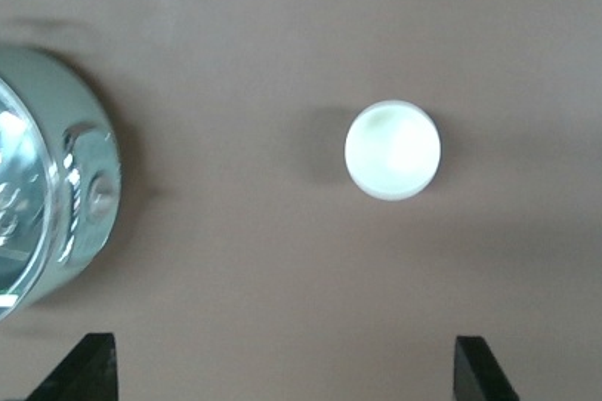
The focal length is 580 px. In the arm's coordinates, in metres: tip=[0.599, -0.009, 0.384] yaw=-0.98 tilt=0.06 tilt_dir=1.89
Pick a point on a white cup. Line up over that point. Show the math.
White cup: at (394, 144)
Spot straight below the gripper: (334, 184)
Gap right in the image ~ 0.052 m
Gap up in the image ~ 0.043 m
Image right, in the arm's axes = (cos(yaw), sin(yaw)) = (cos(-0.98), sin(-0.98)) = (0.557, -0.830)
Image up, in the arm's axes = (-sin(yaw), cos(yaw)) = (0.830, 0.557)
Move = gap right * image right + gap up * image up = 0.052 * (0.557, -0.830) + 0.043 * (0.830, 0.557) = (0.065, -0.019) m
Goal = tip + move = (0.599, -0.009) + (0.065, -0.019) = (0.664, -0.028) m
Length of the move = sqrt(0.065**2 + (-0.019)**2) = 0.068 m
Already lined up (within 0.02 m)? 0.068 >= 0.02, so no
